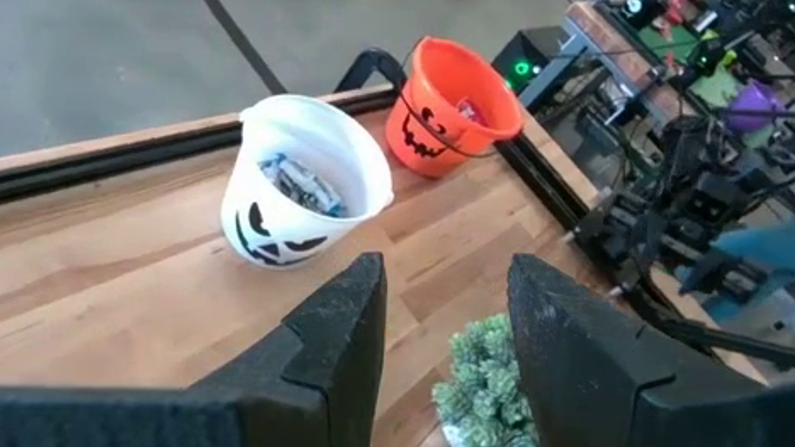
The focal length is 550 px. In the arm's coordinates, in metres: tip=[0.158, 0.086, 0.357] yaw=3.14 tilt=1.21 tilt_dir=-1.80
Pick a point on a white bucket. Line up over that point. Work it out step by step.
White bucket: pixel (276, 231)
Spot straight below the gripper: below the image
Error right in the image ≈ 0.038 m
Error up in the image ≈ 0.256 m
Image right, in the arm's axes = (cos(yaw), sin(yaw)) = (cos(3.14), sin(3.14)) = (-1.000, 0.002)
Image up, in the arm's axes = (-sin(yaw), cos(yaw)) = (-0.002, -1.000)
Move = error right × image right + error up × image up = 0.038 × (-1.000, 0.002) + 0.256 × (-0.002, -1.000) = (-0.039, -0.256) m
Goal = tip + move = (0.158, 0.086) + (-0.039, -0.256) = (0.119, -0.170) m
Distance to move = √((-0.039)² + (-0.256)²) = 0.259 m
Lined up before moving (within 0.02 m)? 0.259 ≥ 0.02, so no
